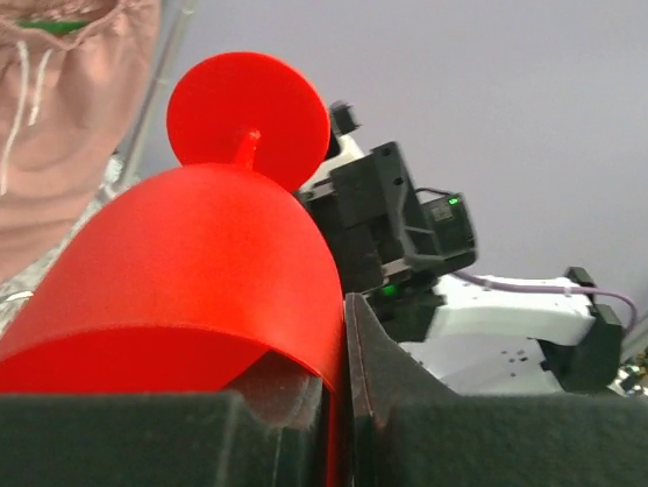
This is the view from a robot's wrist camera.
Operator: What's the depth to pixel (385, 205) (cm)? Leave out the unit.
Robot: 37.5
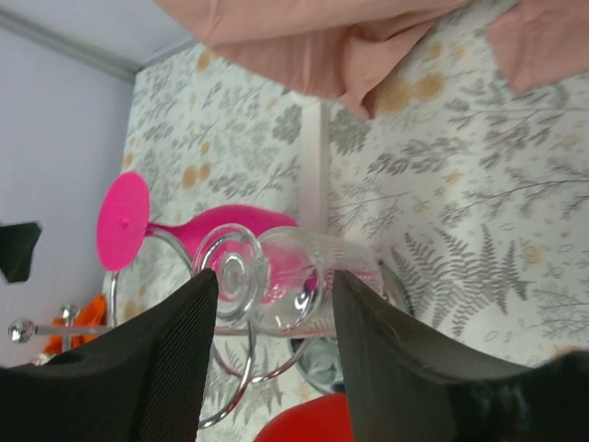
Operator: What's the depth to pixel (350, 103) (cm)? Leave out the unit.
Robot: 46.3
